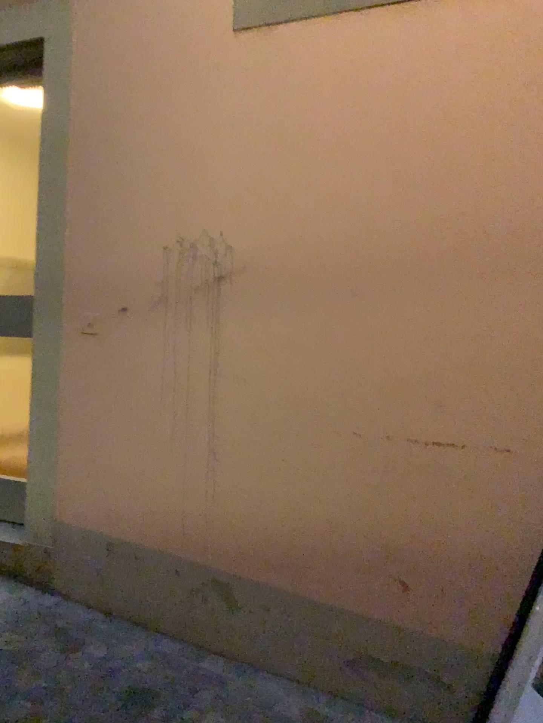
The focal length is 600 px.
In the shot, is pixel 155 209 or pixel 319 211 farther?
pixel 155 209

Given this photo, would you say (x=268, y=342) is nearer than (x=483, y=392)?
No

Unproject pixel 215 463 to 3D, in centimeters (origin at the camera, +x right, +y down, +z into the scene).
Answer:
(-21, 42, 231)

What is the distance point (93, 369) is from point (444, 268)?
4.81 feet

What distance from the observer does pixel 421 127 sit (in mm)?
2010

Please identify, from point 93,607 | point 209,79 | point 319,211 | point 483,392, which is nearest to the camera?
point 483,392

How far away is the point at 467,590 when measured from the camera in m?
1.95

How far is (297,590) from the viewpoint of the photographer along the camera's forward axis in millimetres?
2178

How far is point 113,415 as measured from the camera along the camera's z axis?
250 centimetres

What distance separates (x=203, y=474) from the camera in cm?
233

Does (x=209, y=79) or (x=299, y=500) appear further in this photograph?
(x=209, y=79)

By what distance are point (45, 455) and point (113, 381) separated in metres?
0.47

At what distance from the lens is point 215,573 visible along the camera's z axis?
2.31 m

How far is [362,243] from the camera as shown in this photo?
208 centimetres

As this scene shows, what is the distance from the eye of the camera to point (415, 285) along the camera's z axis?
79.3 inches

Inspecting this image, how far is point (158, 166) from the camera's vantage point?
7.95ft

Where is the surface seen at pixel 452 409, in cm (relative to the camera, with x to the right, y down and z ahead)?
(59, 18, 197)

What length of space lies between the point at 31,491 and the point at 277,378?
1.24m

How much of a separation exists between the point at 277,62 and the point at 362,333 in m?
1.06

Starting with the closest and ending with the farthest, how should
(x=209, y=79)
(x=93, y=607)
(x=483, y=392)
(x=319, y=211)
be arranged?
1. (x=483, y=392)
2. (x=319, y=211)
3. (x=209, y=79)
4. (x=93, y=607)

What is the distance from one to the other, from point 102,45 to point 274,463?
6.21 feet

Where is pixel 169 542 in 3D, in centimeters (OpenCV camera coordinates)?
(-40, 75, 239)

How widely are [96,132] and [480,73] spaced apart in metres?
1.53
